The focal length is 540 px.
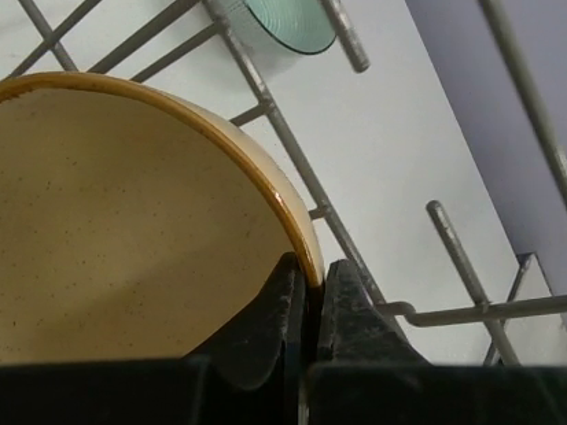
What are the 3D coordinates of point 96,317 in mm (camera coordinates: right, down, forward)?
(-56, 32, 170)

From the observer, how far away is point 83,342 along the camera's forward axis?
6.76 inches

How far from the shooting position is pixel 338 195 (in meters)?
0.45

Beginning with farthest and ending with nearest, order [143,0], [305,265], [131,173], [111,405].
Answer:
[143,0] > [131,173] > [305,265] > [111,405]

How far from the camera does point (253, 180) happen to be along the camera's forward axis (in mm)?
122

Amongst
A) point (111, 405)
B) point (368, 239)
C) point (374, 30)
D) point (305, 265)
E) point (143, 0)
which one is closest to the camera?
point (111, 405)

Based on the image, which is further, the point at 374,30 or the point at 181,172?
the point at 374,30

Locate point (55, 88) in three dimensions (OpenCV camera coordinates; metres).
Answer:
(-0.053, -0.029, 0.131)

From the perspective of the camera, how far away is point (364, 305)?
10.4cm

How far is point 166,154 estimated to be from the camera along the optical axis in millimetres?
143

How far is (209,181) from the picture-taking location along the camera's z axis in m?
0.14

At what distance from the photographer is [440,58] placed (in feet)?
2.22

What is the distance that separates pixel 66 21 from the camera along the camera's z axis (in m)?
0.20

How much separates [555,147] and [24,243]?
0.483 feet

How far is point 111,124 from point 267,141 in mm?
261

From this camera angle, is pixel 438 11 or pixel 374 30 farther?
pixel 438 11

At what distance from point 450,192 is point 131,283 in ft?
1.64

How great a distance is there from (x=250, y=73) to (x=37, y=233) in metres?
0.08

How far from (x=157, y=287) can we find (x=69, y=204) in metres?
0.03

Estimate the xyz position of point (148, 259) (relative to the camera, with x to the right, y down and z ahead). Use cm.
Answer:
(-3.9, 1.4, 16.3)

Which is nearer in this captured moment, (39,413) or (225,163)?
(39,413)

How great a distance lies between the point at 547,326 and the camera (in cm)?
73.3

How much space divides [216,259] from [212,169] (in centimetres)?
2.8
